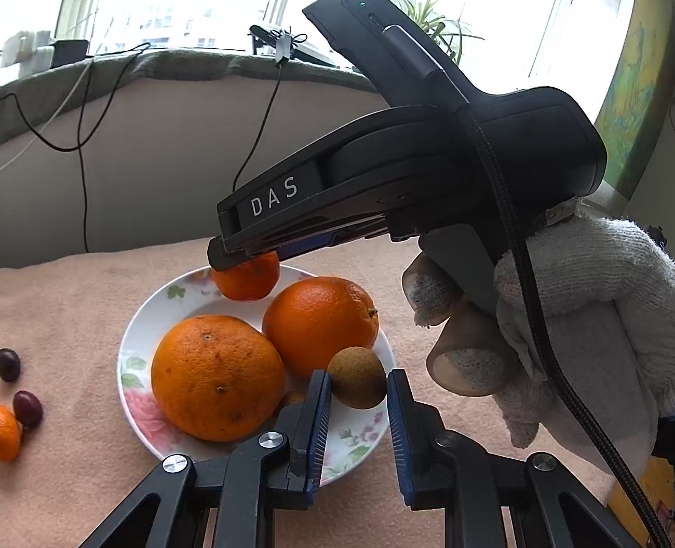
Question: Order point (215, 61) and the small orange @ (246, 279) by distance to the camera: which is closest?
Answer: the small orange @ (246, 279)

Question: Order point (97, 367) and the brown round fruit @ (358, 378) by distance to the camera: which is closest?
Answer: the brown round fruit @ (358, 378)

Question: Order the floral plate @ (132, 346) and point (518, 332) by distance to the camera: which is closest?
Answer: point (518, 332)

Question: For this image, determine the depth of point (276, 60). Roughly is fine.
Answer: 14 inches

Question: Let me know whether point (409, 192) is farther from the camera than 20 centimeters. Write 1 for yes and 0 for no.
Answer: 0

